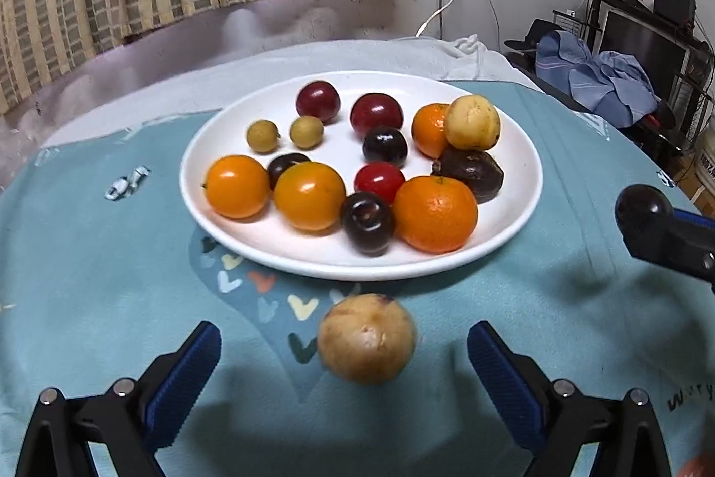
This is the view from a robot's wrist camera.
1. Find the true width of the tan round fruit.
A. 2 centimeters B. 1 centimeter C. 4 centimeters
C
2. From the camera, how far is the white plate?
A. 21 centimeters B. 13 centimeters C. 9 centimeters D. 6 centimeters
B
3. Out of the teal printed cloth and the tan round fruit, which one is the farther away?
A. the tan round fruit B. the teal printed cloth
B
